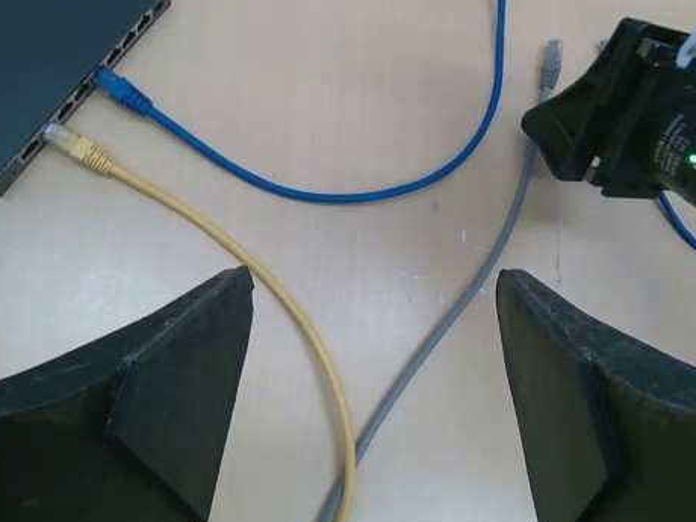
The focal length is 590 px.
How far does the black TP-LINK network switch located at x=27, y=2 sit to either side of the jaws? Left 19.9cm.
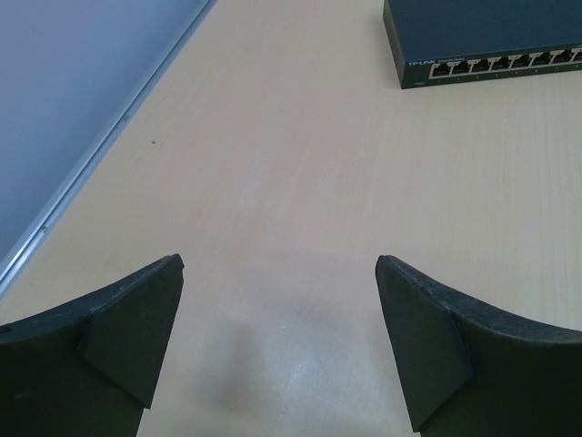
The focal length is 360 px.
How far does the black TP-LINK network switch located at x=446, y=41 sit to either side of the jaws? Right 11.9cm.
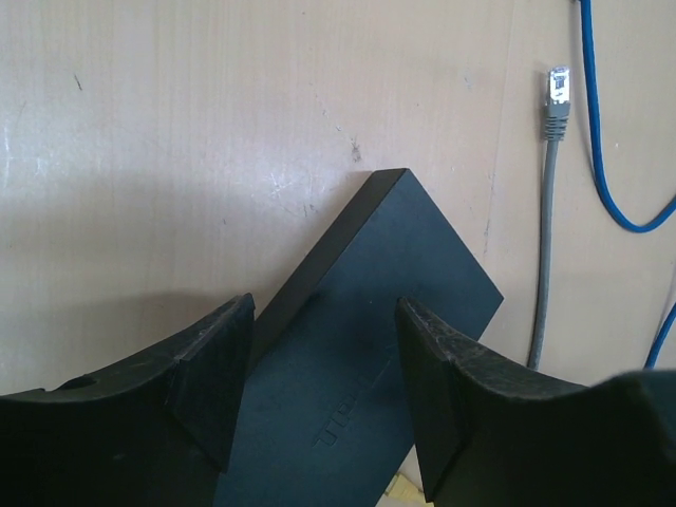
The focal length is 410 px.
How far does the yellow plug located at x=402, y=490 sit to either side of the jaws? Right 4.0cm.
